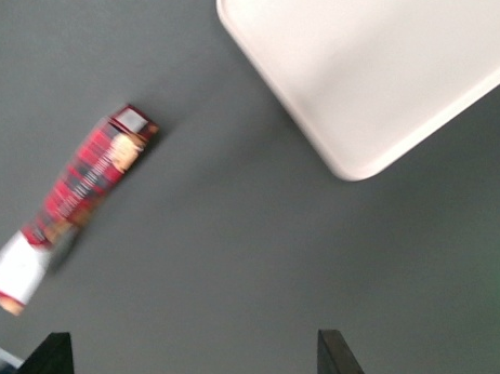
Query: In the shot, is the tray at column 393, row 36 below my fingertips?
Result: No.
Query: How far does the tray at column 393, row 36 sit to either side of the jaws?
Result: Laterally, the tray at column 393, row 36 lies away from the gripper tips by 19.1 centimetres to the right.
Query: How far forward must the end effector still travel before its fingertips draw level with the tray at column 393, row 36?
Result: Along where the gripper points, the separation between its tips and the tray at column 393, row 36 is 30.1 centimetres.
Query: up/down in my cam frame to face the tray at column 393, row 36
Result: In my own camera frame, to point at the tray at column 393, row 36 I have to go up.
